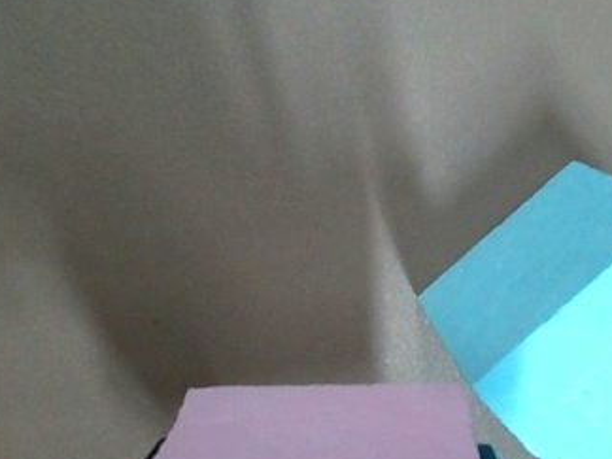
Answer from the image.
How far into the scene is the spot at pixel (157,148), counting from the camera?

200mm.

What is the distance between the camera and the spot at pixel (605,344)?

156mm.

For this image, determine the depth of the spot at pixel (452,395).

153mm.

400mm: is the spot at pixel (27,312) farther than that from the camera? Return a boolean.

False

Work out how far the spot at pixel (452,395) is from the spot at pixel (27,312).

122mm.

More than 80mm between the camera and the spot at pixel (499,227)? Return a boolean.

True

